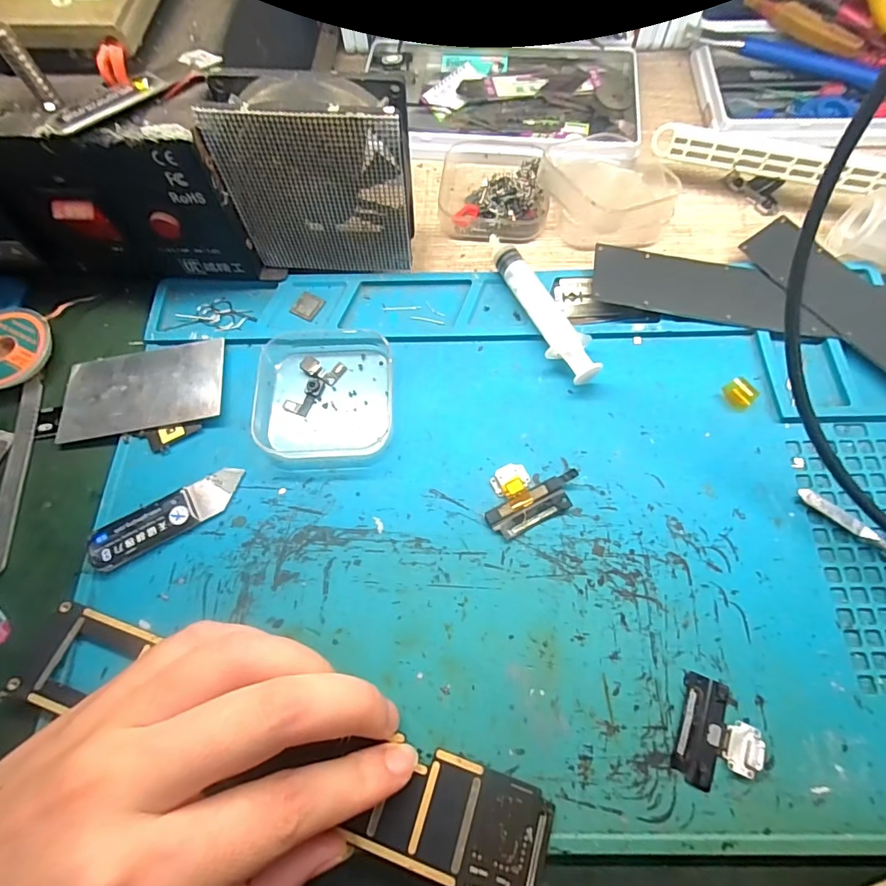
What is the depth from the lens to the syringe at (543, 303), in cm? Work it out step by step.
Edge pixels: (489, 238), (594, 378)
Actual size parallel to the image plane ≈ 8.7 cm
Size in pixels = sqrt((594 - 489)^2 + (378 - 238)^2) = 175 px
Focal length ≈ 470 px
Distance from the camera = focal length * actual size / size in pixels = 470 * 8.7 / 175 = 23.4 cm
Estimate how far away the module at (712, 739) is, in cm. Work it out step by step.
Edge pixels: (705, 676), (705, 792)
Actual size parallel to the image plane ≈ 4.2 cm
Size in pixels = 792 - 676 = 116 px
Distance from the camera = focal length * actual size / size in pixels = 470 * 4.2 / 116 = 17.0 cm
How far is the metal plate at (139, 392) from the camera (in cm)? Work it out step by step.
Edge pixels: (62, 405), (223, 377)
Actual size parallel to the image plane ≈ 7.9 cm
Size in pixels = sqrt((223 - 62)^2 + (405 - 377)^2) = 163 px
Distance from the camera = focal length * actual size / size in pixels = 470 * 7.9 / 163 = 22.8 cm
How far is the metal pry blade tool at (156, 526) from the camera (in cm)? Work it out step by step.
Edge pixels: (86, 554), (245, 474)
Actual size parallel to the image plane ≈ 7.7 cm
Size in pixels = sqrt((245 - 86)^2 + (554 - 474)^2) = 178 px
Distance from the camera = focal length * actual size / size in pixels = 470 * 7.7 / 178 = 20.3 cm
